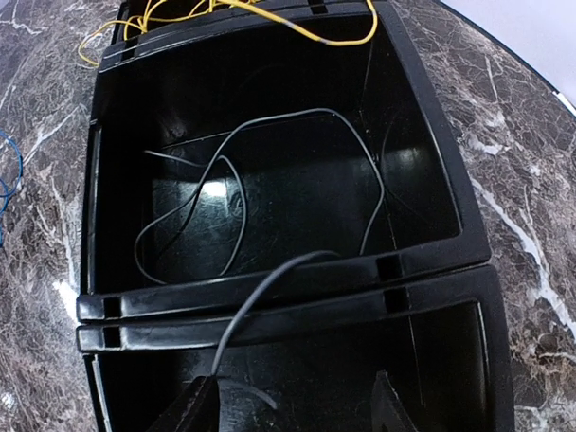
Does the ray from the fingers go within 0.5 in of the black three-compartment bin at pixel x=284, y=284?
No
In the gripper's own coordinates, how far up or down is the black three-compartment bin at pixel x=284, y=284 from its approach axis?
The gripper should go 0.033 m up.
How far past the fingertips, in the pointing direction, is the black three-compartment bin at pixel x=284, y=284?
0.014 m ahead.
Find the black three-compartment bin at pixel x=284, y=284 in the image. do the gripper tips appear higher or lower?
In the image, the gripper tips appear lower than the black three-compartment bin at pixel x=284, y=284.
